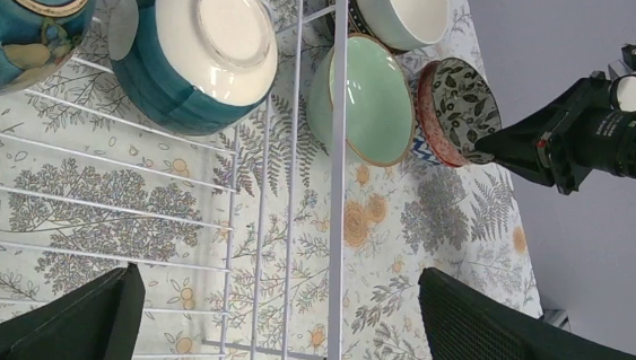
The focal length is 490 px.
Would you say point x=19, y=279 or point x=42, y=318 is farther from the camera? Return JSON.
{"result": "point x=19, y=279"}
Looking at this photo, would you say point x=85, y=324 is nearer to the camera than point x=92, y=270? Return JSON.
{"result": true}
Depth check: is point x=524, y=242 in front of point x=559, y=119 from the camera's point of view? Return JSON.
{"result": false}
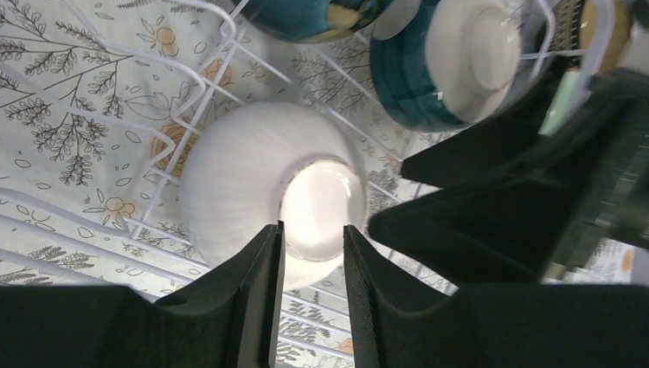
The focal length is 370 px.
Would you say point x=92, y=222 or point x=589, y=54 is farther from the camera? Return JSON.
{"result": "point x=589, y=54"}
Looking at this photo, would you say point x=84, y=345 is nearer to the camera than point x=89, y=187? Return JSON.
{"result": true}
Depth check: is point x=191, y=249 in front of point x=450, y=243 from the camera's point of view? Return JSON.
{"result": false}
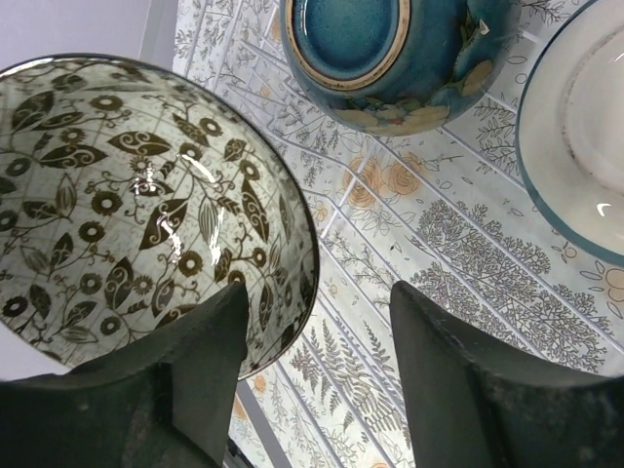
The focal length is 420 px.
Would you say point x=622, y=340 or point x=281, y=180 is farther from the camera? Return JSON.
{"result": "point x=622, y=340"}
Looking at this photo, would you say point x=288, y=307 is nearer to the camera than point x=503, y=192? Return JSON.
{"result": true}
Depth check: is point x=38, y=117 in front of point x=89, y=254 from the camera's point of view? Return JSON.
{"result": true}
